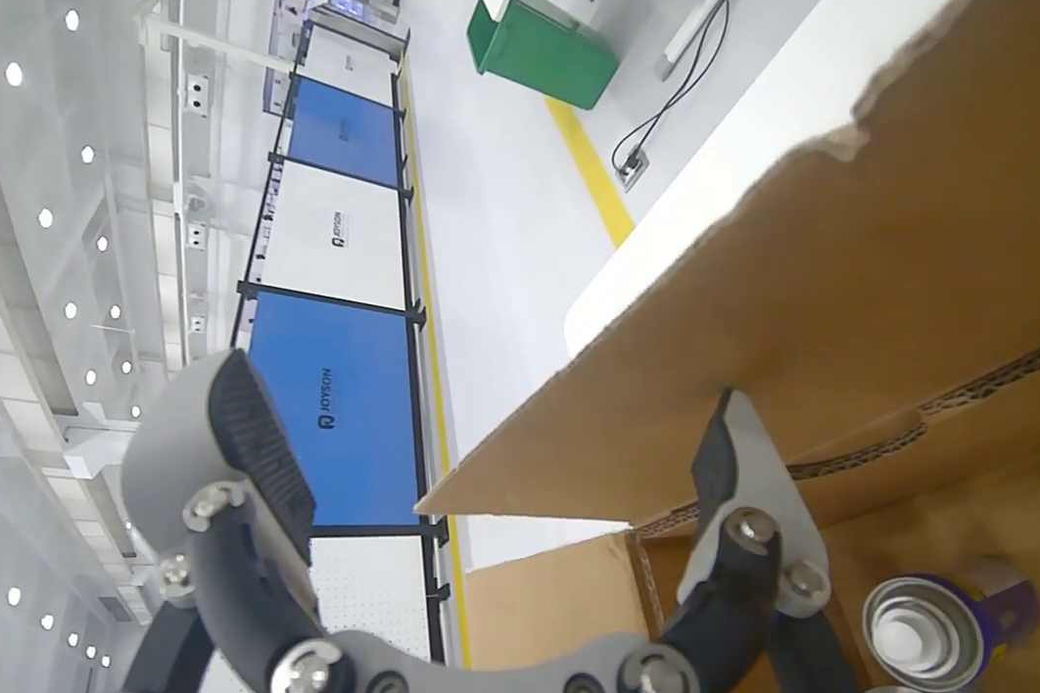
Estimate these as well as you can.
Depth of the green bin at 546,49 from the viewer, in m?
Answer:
1.514m
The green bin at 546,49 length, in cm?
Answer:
55.2cm
